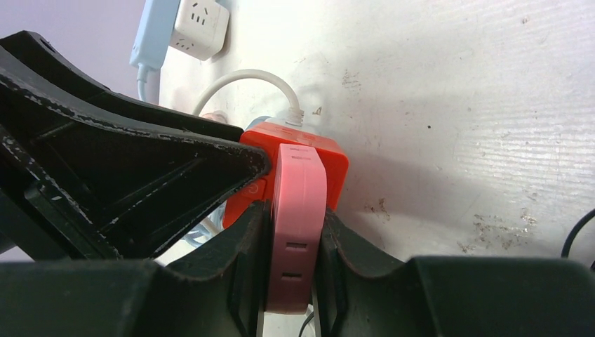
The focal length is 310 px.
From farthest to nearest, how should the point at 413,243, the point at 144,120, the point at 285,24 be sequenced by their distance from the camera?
the point at 285,24 → the point at 413,243 → the point at 144,120

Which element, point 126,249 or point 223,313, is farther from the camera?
point 126,249

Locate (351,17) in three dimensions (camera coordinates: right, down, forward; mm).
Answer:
(42, -113, 228)

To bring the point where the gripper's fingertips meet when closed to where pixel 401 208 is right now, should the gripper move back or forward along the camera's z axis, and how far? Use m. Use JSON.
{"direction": "forward", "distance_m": 0.042}

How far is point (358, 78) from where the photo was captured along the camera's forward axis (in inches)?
8.69

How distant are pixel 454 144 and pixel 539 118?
0.129 ft

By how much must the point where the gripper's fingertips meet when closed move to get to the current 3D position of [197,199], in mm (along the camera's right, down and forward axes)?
(-42, -4, -9)

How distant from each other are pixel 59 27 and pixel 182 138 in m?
0.55

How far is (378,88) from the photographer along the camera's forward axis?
0.21 metres

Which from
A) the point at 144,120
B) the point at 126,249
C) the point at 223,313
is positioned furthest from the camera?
the point at 144,120

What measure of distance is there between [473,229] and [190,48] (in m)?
0.35

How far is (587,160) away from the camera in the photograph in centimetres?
12.6

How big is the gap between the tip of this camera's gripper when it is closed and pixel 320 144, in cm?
4.1

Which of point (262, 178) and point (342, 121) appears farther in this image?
point (342, 121)

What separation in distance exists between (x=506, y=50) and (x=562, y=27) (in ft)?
0.07

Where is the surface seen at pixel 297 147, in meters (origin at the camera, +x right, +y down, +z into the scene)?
(0.001, -0.009, 0.132)

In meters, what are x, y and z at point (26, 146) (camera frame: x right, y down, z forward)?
(-0.089, -0.007, 0.099)

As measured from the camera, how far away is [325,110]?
0.803 ft

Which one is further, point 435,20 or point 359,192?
point 359,192

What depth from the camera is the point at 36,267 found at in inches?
1.30

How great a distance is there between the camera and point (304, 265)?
0.11m

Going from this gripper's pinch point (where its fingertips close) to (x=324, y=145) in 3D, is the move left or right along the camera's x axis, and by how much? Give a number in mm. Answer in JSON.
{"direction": "right", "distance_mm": 19}

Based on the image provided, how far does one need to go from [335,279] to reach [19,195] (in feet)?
0.38

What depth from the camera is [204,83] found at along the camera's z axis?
0.43 m

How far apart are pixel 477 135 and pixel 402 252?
0.267 feet

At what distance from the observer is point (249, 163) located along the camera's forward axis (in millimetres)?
149

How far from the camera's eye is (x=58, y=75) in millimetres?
139
